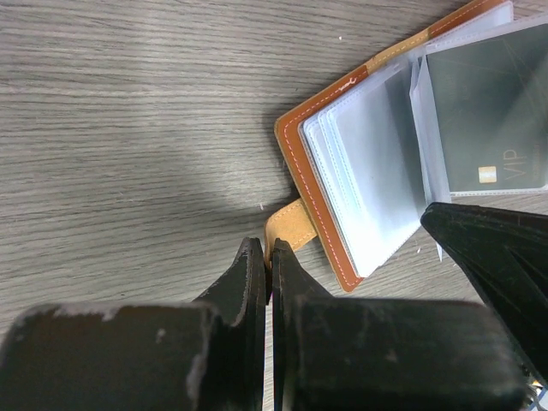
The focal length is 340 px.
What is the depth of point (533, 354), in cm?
12.5
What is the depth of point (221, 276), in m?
0.099
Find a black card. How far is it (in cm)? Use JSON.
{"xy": [490, 83], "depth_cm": 16.0}
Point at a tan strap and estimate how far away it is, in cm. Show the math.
Location: (289, 224)
Edges: (274, 213), (295, 250)
Span in pixels = √((295 - 274)² + (250 - 213)²) = 43 px
True span ≈ 2.1 cm
Distance = focal length · true span / span in pixels = 340 · 2.1 / 43 = 16.6 cm
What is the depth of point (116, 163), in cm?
12.4
